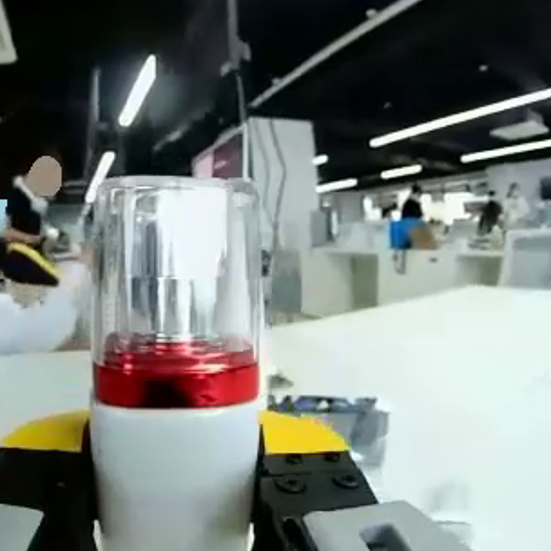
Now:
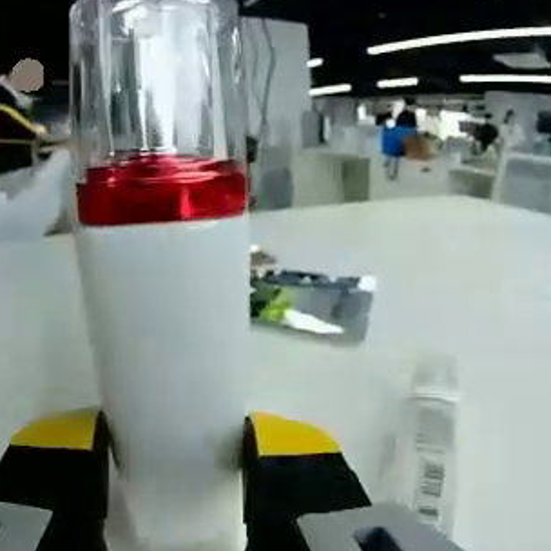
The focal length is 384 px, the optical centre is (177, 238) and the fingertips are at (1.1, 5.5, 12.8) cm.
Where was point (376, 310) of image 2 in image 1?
[392, 433]
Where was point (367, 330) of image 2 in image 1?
[384, 455]
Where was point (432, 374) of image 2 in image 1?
[447, 499]
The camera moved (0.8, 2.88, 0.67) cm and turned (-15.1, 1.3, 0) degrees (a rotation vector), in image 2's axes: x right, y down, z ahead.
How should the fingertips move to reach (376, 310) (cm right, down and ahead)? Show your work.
Same point in image 1: (392, 433)
Lens distortion: too large to triangulate
Depth by eye ≈ 28.2 cm
Right of the camera ≈ 16.3 cm
Down from the camera ≈ 6.0 cm
Offset = (right, down, depth) − fingertips = (16.3, 6.0, 28.2) − (1.1, 5.5, 12.8) = (15.2, 0.5, 15.4) cm
Would the fingertips close on that exact spot? no
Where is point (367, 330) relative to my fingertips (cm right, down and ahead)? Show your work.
Same point in image 1: (384, 455)
Lens distortion: too large to triangulate
Depth by eye ≈ 25.0 cm
Right of the camera ≈ 13.8 cm
Down from the camera ≈ 6.7 cm
Offset = (right, down, depth) − fingertips = (13.8, 6.7, 25.0) − (1.1, 5.5, 12.8) = (12.7, 1.2, 12.2) cm
Would the fingertips close on that exact spot? no
